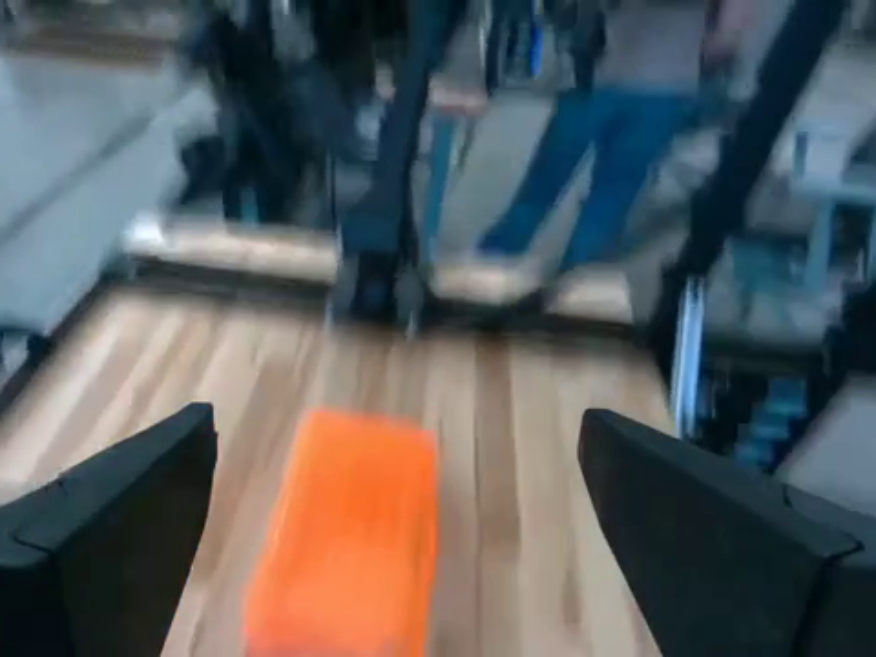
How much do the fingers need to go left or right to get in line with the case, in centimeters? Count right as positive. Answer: -1.7
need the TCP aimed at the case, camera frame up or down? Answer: down
